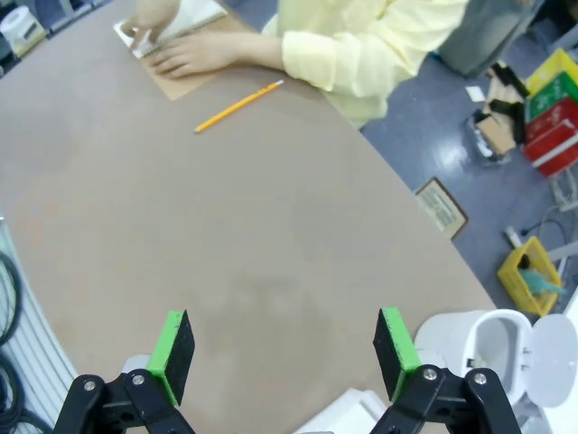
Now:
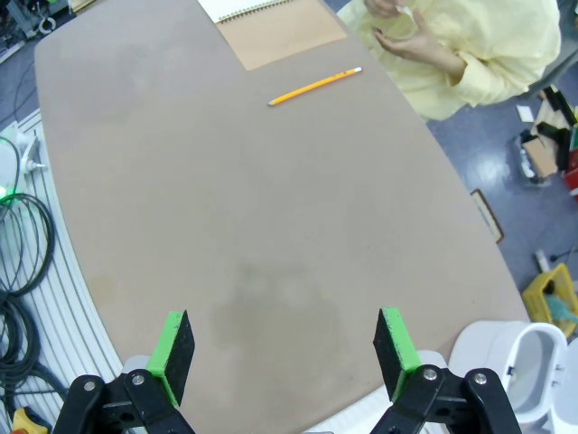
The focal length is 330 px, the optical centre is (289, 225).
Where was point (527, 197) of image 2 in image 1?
[489, 176]
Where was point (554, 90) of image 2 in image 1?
[502, 66]
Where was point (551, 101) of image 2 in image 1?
[501, 77]
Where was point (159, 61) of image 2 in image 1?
[90, 104]
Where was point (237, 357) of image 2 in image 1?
[198, 382]
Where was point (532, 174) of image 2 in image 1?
[490, 152]
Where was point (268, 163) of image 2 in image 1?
[200, 190]
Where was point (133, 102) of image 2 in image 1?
[70, 149]
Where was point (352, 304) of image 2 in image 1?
[300, 316]
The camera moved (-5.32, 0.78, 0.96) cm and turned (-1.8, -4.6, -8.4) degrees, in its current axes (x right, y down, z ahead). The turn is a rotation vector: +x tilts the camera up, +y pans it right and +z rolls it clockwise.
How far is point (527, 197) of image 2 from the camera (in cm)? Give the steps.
In image 1: (489, 176)
Lens distortion: too large to triangulate
Depth by eye: about 152.4 cm
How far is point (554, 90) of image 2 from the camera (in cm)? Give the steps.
In image 1: (502, 66)
Lens distortion: too large to triangulate
Depth by eye: about 172.3 cm
